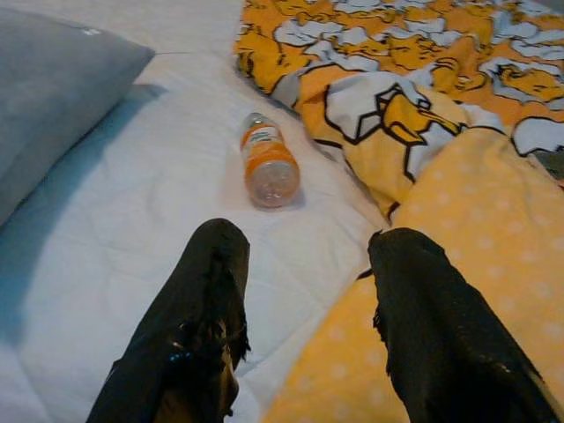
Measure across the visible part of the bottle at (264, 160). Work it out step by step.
True span ≈ 5.3 cm
Edges: (243, 163), (293, 157)
Apparent span = √((293 - 243)² + (163 - 157)²) = 50 px
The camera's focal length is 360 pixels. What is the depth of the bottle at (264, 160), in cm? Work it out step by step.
Distance from the camera = focal length × true span / apparent span = 360 × 5.3 / 50 = 38.2 cm
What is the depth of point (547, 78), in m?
0.62
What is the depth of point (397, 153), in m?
0.37
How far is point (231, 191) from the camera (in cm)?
40.1
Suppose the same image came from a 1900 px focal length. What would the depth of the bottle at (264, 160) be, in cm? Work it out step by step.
Distance from the camera = focal length × true span / apparent span = 1900 × 5.3 / 50 = 201.4 cm
